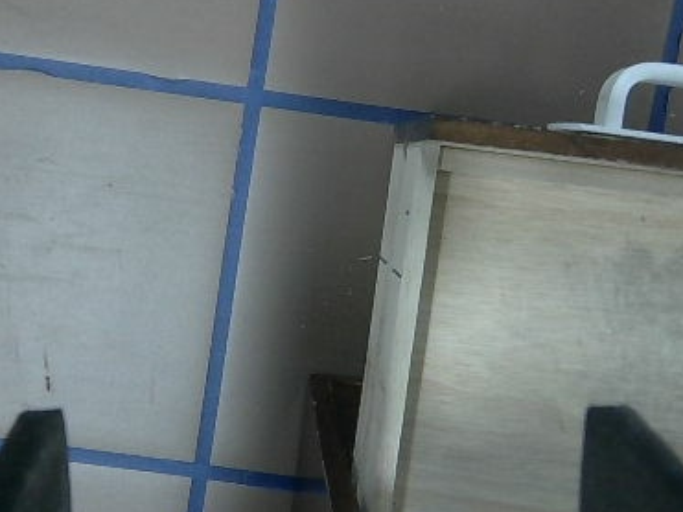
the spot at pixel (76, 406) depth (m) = 0.528
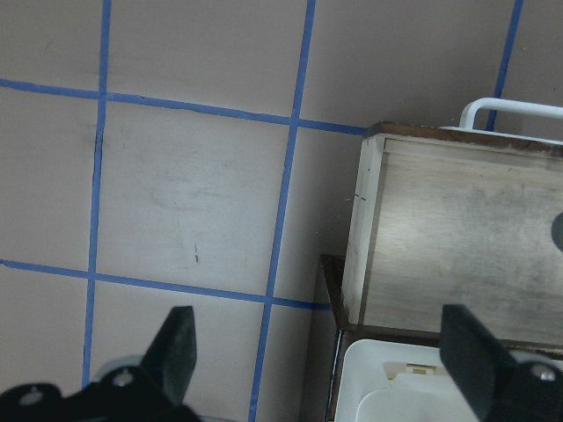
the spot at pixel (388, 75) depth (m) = 0.497
